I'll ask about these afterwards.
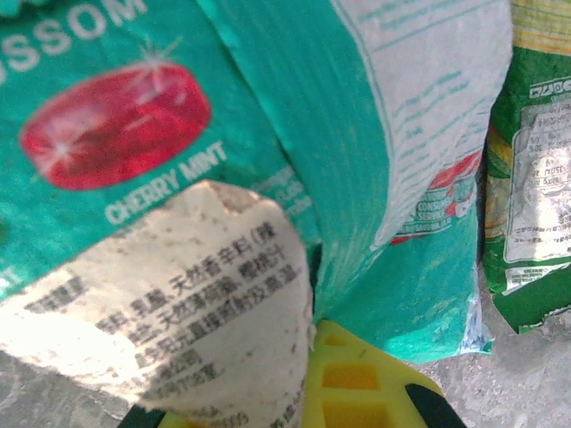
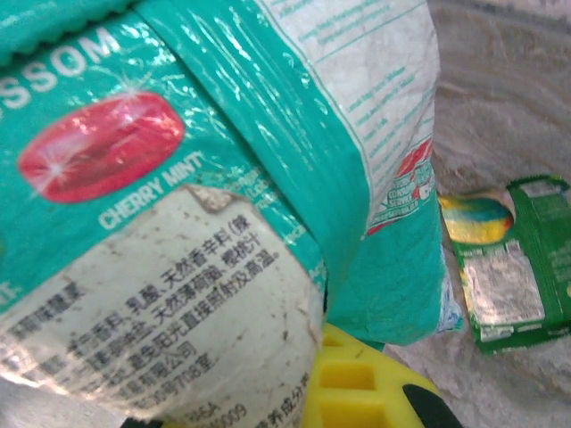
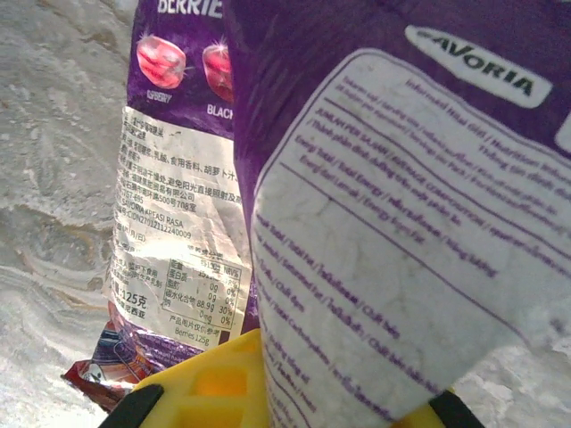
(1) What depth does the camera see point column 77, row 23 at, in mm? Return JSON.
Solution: {"value_mm": 136}
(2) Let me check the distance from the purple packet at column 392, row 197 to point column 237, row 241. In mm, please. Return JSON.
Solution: {"value_mm": 50}
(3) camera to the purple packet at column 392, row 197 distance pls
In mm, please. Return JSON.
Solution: {"value_mm": 53}
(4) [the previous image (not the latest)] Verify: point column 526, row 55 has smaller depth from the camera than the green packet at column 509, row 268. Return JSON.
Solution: {"value": false}
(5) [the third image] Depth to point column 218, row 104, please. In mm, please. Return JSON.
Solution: {"value_mm": 84}
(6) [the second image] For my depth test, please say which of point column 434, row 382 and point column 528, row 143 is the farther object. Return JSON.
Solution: {"value": "point column 528, row 143"}
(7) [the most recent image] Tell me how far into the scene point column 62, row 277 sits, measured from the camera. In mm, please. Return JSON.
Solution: {"value_mm": 170}
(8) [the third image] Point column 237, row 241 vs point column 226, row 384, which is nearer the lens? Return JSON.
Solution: {"value": "point column 226, row 384"}
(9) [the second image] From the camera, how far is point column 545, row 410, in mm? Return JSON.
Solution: {"value_mm": 320}
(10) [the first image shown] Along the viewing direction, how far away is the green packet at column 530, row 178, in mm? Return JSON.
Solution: {"value_mm": 124}
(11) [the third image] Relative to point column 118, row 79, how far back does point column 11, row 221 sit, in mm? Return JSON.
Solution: {"value_mm": 28}
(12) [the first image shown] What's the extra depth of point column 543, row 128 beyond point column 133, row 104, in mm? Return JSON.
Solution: {"value_mm": 76}
